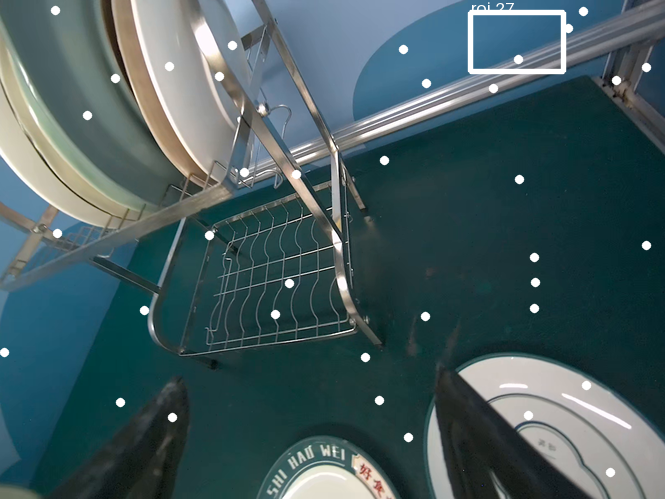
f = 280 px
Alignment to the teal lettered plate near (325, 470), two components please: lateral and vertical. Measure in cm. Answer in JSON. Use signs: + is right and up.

{"right_cm": 2.8, "up_cm": -31.3}

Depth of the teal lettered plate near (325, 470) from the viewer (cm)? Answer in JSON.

{"estimate_cm": 34.1}

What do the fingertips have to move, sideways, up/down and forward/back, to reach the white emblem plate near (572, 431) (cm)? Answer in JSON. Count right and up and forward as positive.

{"right_cm": 25.9, "up_cm": -19.6, "forward_cm": 9.3}

